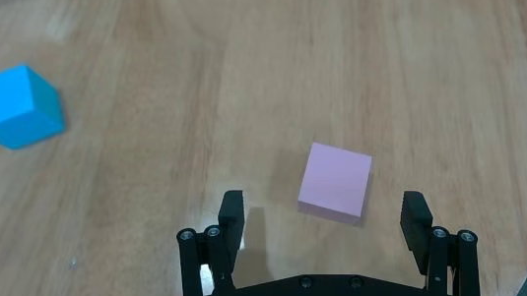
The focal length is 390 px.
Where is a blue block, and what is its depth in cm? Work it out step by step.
Pixel: (23, 112)
Edge pixels: (5, 70), (30, 144)
Size in the image = √((30 − 5)² + (144 − 70)²) = 78 px
Physical size ≈ 4.3 cm
Depth = focal length × physical size ÷ size in the image = 390 × 4.3 ÷ 78 = 21.5 cm
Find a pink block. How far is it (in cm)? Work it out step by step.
Pixel: (338, 173)
Edge pixels: (304, 176), (365, 191)
Size in the image = √((365 − 304)² + (191 − 176)²) = 63 px
Physical size ≈ 2.9 cm
Depth = focal length × physical size ÷ size in the image = 390 × 2.9 ÷ 63 = 18.0 cm
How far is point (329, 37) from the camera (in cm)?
25.6
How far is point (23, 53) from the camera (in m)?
0.25
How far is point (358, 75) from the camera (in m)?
0.24
